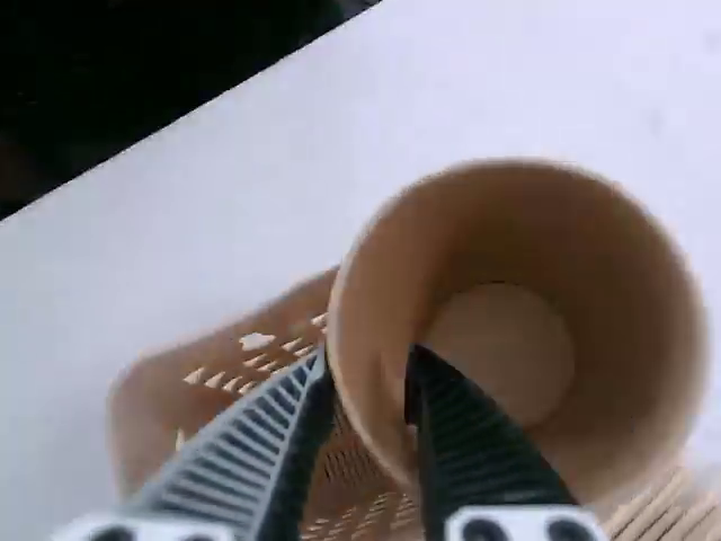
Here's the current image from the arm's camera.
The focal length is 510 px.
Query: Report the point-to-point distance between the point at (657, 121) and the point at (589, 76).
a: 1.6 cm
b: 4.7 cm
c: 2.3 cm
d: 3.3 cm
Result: b
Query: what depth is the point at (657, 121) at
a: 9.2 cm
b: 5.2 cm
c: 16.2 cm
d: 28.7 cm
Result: d
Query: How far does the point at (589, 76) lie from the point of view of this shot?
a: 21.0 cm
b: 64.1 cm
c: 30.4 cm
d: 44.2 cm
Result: c
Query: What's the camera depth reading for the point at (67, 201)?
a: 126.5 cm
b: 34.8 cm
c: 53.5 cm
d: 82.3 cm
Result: b
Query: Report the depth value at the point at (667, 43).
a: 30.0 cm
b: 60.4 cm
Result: a
